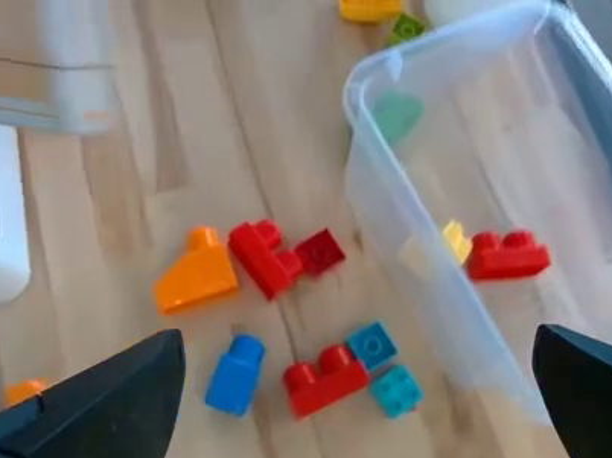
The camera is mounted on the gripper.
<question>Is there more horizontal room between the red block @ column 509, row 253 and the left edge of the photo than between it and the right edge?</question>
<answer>yes</answer>
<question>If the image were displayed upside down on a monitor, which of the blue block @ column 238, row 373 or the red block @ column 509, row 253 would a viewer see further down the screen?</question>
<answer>the red block</answer>
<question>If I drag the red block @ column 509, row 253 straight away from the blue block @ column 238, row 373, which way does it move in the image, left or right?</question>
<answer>right</answer>
